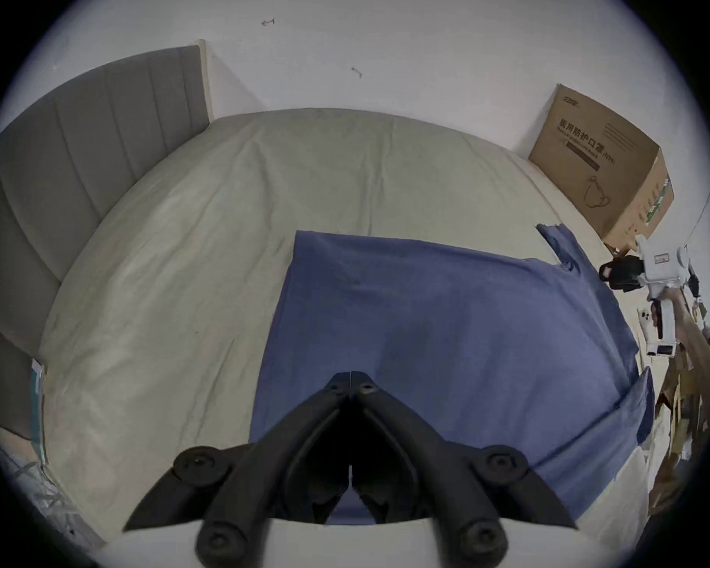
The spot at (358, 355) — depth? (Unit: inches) I'd say 6.4 inches.
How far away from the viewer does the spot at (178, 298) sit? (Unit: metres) 0.171 metres.
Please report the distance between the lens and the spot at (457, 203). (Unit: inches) About 12.5 inches from the camera.
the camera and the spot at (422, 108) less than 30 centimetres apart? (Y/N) N
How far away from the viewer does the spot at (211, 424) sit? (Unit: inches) Its depth is about 4.6 inches.
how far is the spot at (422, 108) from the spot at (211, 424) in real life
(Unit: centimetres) Straight line: 104.4 centimetres.
